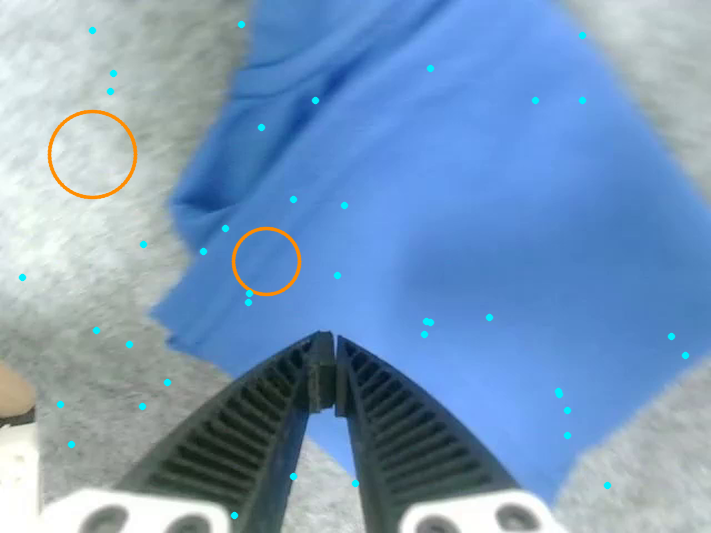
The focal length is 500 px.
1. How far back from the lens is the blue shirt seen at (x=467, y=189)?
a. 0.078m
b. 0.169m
b
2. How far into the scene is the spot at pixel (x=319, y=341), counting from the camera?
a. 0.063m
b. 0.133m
b
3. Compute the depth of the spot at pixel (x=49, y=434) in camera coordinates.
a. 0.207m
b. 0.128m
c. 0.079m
a
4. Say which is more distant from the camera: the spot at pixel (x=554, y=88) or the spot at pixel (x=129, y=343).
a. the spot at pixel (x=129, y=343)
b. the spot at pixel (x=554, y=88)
a
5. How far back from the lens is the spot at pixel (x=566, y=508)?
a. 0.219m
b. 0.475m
a
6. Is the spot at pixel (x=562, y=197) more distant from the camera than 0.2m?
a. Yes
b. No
b
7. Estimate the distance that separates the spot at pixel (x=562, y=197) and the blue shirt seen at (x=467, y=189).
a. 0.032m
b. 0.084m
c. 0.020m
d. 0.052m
a
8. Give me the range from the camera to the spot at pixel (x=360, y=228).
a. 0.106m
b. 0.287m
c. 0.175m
c
